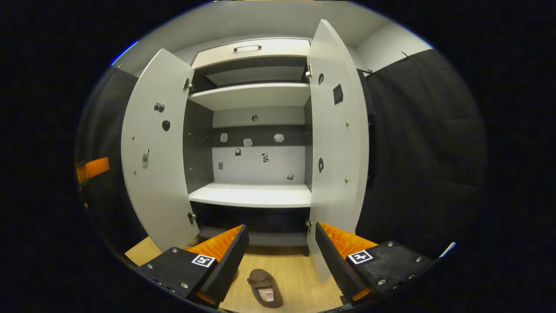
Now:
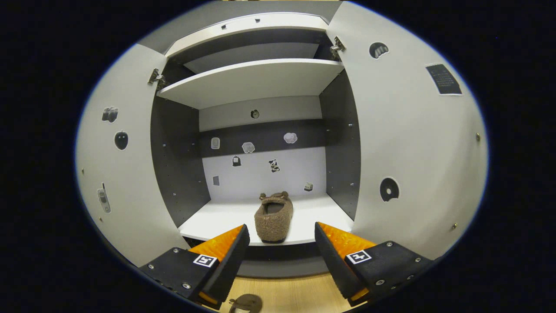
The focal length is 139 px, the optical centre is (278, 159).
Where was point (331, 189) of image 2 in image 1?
[306, 178]
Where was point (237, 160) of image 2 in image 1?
[238, 151]
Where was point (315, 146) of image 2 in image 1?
[297, 145]
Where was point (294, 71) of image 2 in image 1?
[281, 91]
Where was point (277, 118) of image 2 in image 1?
[270, 123]
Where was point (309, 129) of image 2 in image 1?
[293, 132]
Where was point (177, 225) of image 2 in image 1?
[188, 192]
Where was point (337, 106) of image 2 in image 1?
[311, 116]
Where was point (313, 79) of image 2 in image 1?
[296, 96]
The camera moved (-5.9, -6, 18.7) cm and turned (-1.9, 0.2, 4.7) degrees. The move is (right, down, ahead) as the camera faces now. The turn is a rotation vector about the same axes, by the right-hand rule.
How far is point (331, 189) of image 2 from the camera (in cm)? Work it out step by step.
Same point in image 1: (306, 178)
Lens distortion: too large to triangulate
Depth by eye ~ 49.7 cm
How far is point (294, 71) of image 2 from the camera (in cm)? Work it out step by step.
Same point in image 1: (281, 91)
Lens distortion: too large to triangulate
Depth by eye ~ 29.6 cm
